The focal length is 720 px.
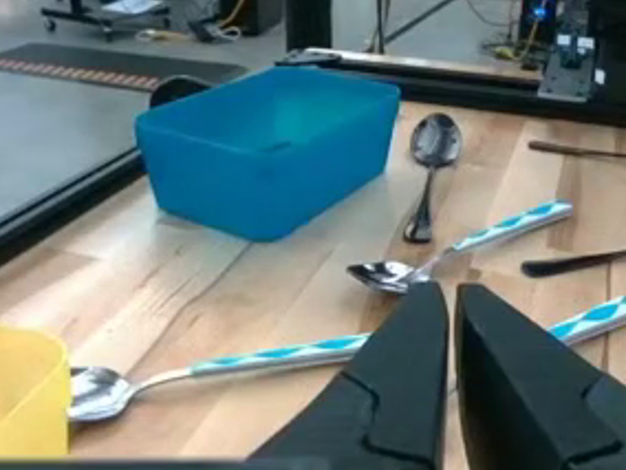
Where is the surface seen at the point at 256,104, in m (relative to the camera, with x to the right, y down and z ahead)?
(-0.046, -0.111, 0.608)

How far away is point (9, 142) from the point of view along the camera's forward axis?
2951mm

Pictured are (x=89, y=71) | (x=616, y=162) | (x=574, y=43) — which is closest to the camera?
(x=616, y=162)

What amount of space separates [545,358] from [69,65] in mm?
4073

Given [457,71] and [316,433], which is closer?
[316,433]

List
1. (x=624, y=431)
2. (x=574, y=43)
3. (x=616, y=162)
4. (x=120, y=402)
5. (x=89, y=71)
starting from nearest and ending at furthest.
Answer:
(x=624, y=431) → (x=120, y=402) → (x=616, y=162) → (x=574, y=43) → (x=89, y=71)

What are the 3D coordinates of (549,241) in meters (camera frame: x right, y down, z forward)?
(0.162, 0.005, 0.474)

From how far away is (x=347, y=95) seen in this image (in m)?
0.596

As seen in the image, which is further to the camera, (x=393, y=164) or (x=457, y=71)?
(x=457, y=71)

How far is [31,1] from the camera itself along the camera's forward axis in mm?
5016

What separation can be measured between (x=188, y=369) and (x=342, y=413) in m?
0.296

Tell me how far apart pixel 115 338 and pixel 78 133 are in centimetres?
283.6

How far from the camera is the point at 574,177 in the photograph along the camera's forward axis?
1.860 ft

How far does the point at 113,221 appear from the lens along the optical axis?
1.678ft

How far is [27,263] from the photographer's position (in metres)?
0.464

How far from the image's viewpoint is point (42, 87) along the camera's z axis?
11.705ft

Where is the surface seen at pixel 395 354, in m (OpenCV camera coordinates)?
(0.009, 0.013, 0.080)

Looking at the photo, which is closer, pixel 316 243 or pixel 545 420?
pixel 545 420

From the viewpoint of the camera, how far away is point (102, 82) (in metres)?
3.596

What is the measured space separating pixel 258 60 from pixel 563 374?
13.153ft

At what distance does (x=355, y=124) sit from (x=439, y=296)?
429 millimetres

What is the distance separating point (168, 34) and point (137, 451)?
4.374 m

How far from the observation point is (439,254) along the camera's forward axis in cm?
44.7
